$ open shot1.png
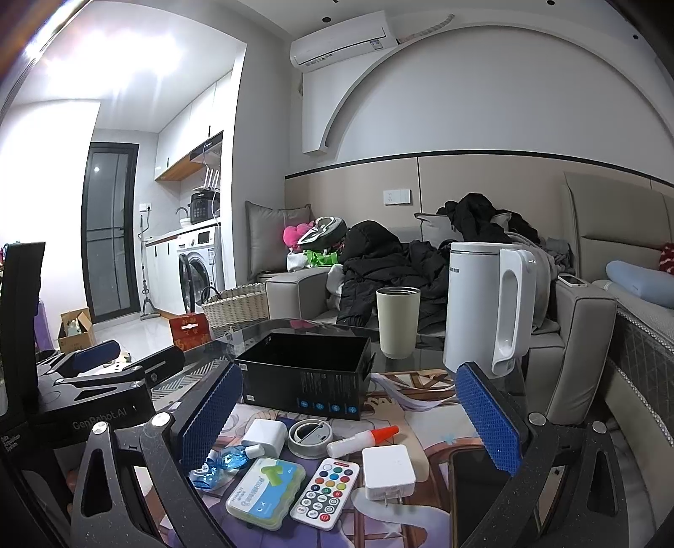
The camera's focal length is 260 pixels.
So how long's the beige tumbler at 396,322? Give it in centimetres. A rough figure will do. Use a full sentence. Lengthwise, the beige tumbler at 396,322 comes in at around 14 cm.
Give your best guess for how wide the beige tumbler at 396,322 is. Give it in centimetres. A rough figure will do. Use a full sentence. The true width of the beige tumbler at 396,322 is 7 cm.
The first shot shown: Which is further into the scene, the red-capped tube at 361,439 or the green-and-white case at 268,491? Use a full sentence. From the camera's viewpoint, the farther of the red-capped tube at 361,439 and the green-and-white case at 268,491 is the red-capped tube.
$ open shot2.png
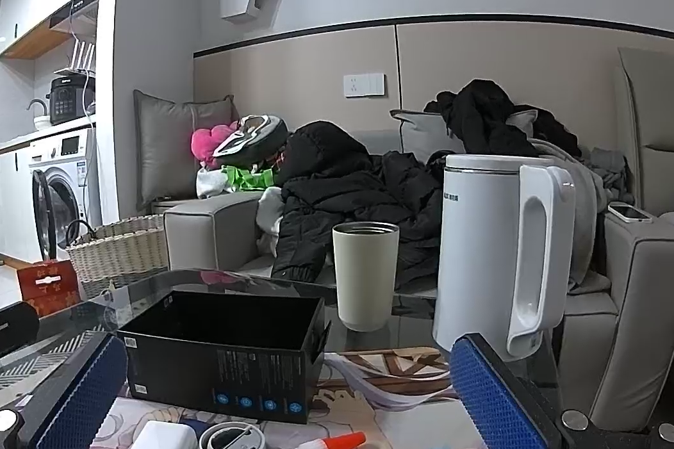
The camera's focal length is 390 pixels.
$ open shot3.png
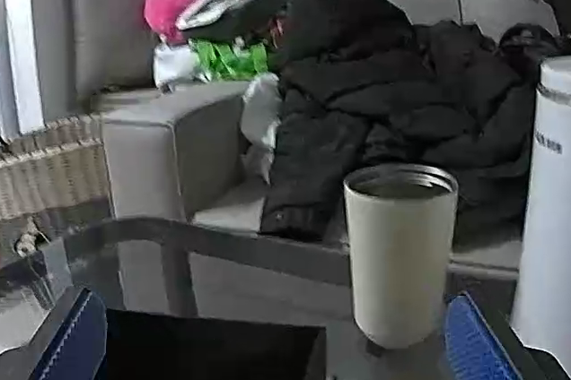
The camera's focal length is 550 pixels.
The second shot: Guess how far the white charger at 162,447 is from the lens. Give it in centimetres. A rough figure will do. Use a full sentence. The picture puts the white charger at 162,447 at a depth of 24 cm.
